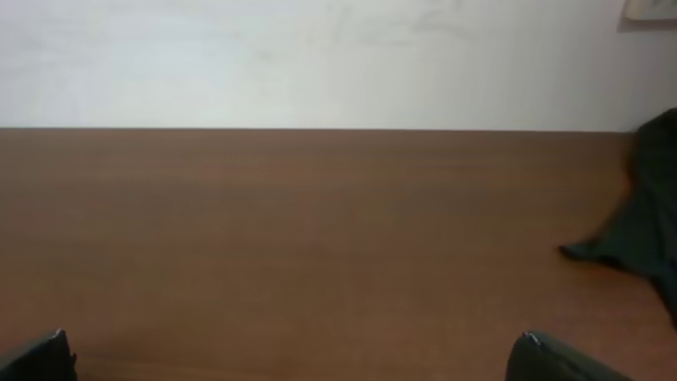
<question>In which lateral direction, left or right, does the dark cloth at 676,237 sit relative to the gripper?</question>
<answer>Looks like right.</answer>
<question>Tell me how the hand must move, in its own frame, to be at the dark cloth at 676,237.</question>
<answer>It's 31.1 centimetres to the right, 12.6 centimetres down and 25.2 centimetres forward in the gripper's frame.</answer>
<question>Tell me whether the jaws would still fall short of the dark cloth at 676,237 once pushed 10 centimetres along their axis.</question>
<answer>yes</answer>
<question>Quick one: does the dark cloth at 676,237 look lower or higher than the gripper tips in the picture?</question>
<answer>The dark cloth at 676,237 is higher in the picture.</answer>
